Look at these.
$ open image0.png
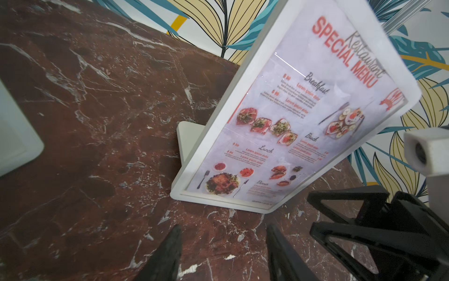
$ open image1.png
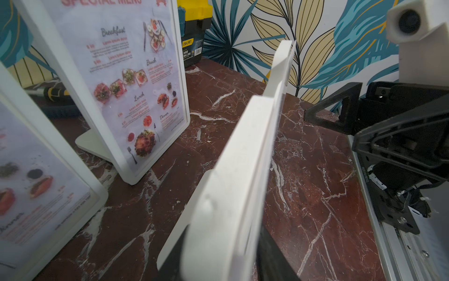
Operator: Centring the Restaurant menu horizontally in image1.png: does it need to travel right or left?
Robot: right
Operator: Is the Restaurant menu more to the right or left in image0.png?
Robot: right
